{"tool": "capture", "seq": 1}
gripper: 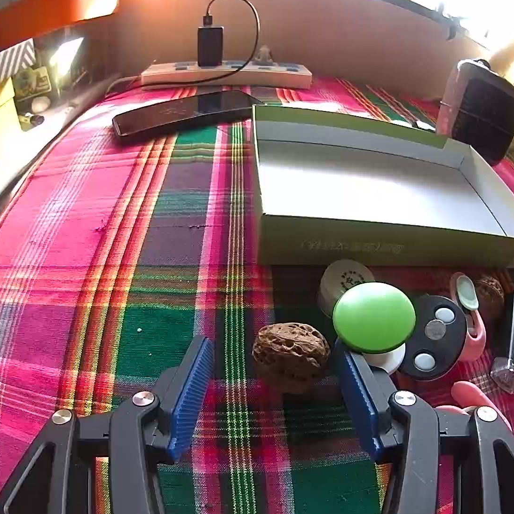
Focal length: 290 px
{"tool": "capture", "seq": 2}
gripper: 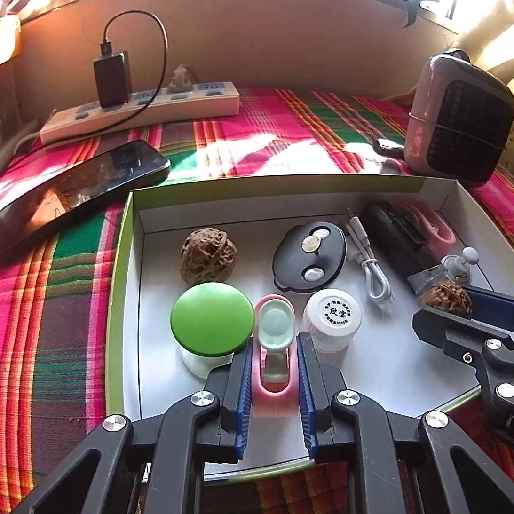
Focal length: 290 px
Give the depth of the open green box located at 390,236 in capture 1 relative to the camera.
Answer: 14.4 cm, roughly.
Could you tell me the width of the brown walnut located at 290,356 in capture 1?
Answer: 2.9 cm
